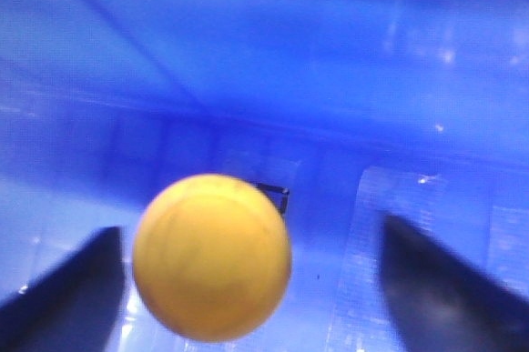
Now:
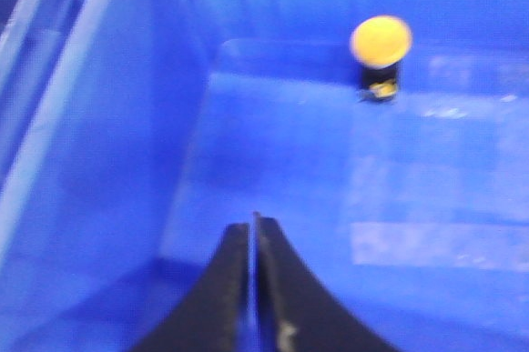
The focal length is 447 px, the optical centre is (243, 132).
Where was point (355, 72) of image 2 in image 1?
hidden
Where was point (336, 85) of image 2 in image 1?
hidden
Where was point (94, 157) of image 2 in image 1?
out of view
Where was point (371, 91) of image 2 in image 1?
hidden
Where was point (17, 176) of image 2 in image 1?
out of view
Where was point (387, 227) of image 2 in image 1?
out of view
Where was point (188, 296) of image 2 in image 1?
on the gripper
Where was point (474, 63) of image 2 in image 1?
[446, 186]
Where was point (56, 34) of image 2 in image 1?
out of view
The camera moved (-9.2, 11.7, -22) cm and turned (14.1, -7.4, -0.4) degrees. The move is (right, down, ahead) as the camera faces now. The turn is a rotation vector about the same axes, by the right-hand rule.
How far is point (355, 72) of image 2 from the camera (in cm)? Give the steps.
In image 1: hidden, so can't triangulate
Estimated depth ≈ 39.4 cm
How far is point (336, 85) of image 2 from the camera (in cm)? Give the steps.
In image 1: hidden, so can't triangulate
Estimated depth ≈ 39.3 cm
